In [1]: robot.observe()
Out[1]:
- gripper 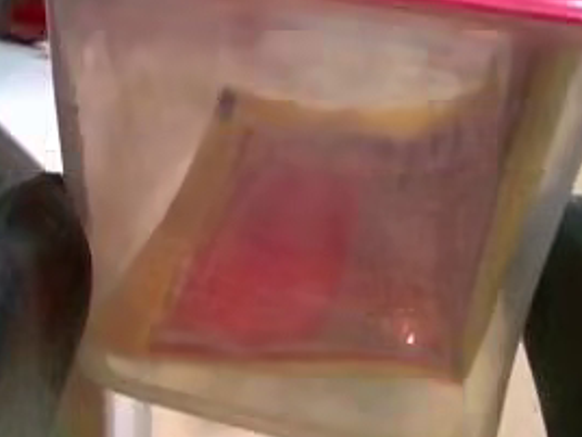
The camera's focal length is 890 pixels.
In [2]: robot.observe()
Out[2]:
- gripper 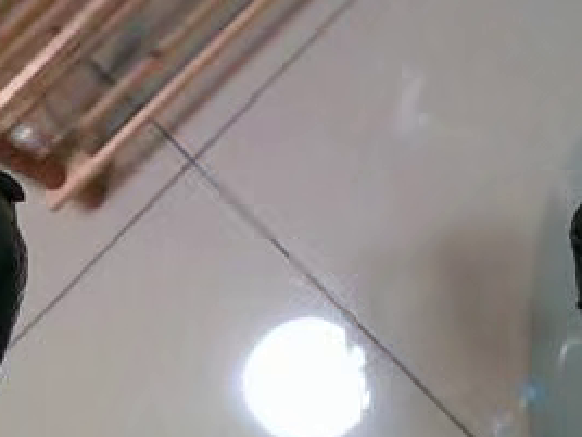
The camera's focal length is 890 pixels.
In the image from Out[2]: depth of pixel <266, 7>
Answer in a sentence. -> The range from the camera to pixel <266, 7> is 73.2 cm.
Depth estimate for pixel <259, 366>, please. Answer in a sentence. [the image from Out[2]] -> Pixel <259, 366> lies at roughly 73.4 cm from the camera.
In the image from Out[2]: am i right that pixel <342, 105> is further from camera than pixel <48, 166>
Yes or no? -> yes
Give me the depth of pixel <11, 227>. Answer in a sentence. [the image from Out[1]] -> Relative to the camera, pixel <11, 227> sits at a depth of 8.8 cm.
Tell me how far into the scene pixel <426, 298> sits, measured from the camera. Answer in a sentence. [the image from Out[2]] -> Pixel <426, 298> has a depth from the camera of 72.3 cm.
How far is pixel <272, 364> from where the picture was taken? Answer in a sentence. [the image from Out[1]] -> The z-distance from the camera to pixel <272, 364> is 11.0 cm.
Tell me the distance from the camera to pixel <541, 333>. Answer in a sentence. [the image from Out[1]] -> From the look of it, pixel <541, 333> is 10.4 cm from the camera.
